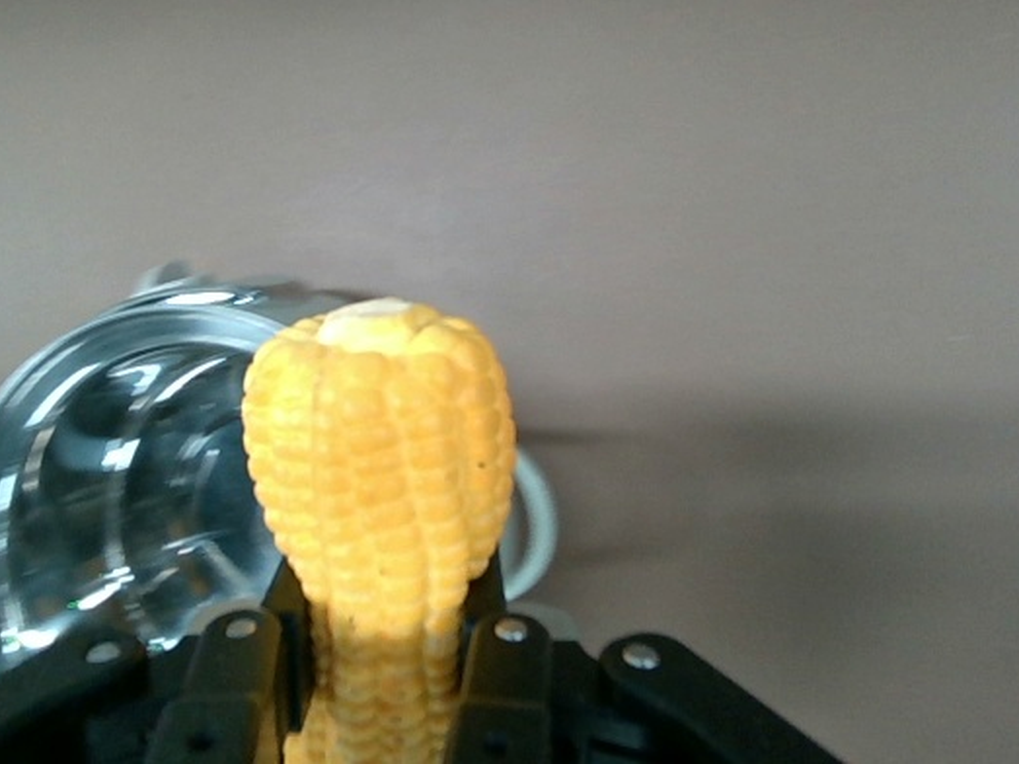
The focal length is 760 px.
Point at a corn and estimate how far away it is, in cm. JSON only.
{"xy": [377, 402], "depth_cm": 12.2}
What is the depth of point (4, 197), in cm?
49.2
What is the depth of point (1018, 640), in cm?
36.1
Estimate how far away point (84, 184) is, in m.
0.478
